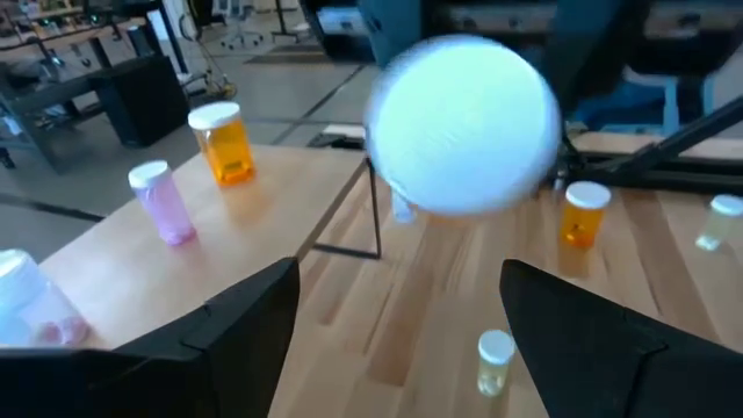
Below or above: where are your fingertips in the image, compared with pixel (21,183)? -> The fingertips appear below pixel (21,183) in the image.
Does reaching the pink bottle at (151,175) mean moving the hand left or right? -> To line up with the pink bottle at (151,175), the gripper must shift left.
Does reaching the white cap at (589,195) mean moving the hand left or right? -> To line up with the white cap at (589,195), the gripper must shift right.
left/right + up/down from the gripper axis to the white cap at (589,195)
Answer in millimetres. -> To line the gripper up with the white cap at (589,195) in its own frame, it should move 235 mm right and 73 mm down.
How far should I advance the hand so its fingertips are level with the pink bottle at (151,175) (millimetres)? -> Depth-wise, along the approach, the pink bottle at (151,175) lies in front of the fingers by 159 mm.
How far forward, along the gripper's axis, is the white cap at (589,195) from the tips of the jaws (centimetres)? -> The axial distance from the jaws to the white cap at (589,195) is 31.3 cm.
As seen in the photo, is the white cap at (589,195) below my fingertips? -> No.
